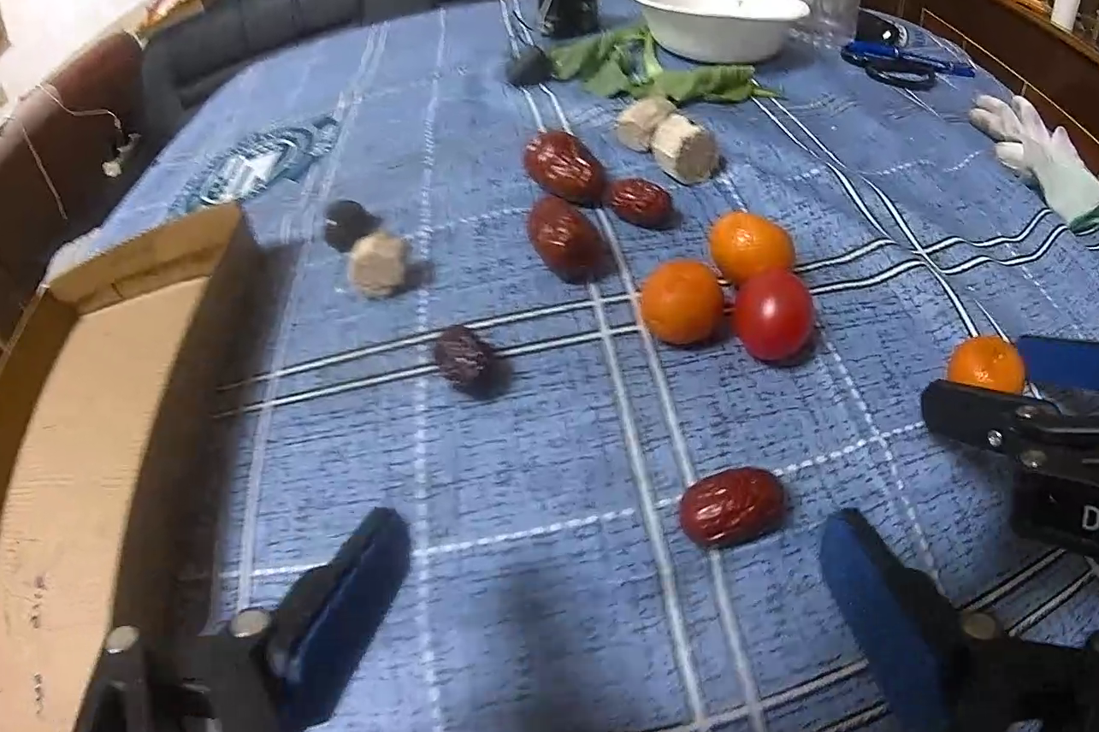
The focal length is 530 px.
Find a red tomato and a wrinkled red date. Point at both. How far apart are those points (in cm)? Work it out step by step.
Red tomato: at (775, 312), depth ≈ 16.9 cm
Wrinkled red date: at (737, 505), depth ≈ 13.6 cm
Offset in the image plane ≈ 5.9 cm
Depth offset = 16.9 − 13.6 = 3.3 cm
Total distance = √(offset in the image plane² + depth offset²) = √(5.9² + 3.3²) = 6.8 cm
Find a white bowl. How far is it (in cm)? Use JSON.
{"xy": [708, 19], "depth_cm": 30.7}
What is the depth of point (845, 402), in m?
0.17
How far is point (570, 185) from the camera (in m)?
0.23
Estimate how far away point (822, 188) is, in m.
0.25
